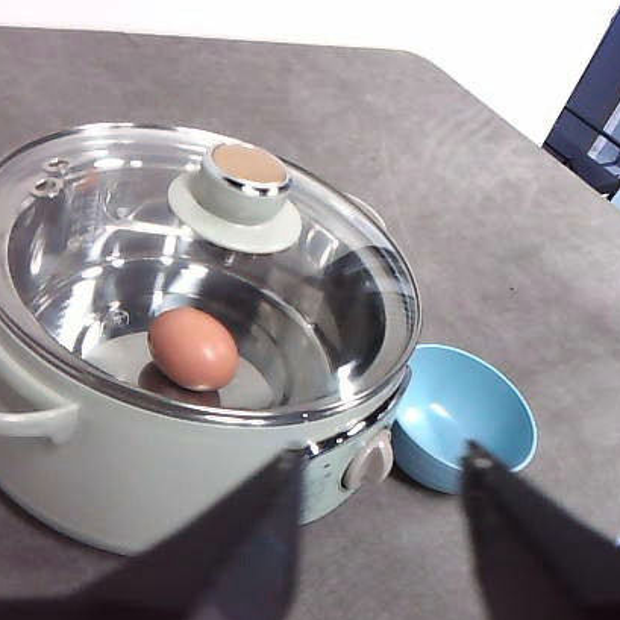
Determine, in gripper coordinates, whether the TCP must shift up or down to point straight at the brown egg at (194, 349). Down
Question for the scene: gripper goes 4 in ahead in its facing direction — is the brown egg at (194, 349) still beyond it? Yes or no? Yes
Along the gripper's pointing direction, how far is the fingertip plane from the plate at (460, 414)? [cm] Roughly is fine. 36 cm
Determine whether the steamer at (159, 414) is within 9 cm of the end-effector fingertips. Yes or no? No
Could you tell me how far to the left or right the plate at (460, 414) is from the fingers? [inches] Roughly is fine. Right: 2 in
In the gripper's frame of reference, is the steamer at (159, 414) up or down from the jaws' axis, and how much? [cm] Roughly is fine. Down: 6 cm
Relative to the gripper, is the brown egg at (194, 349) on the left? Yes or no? Yes
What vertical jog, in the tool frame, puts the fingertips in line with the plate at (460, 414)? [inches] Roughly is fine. Down: 7 in
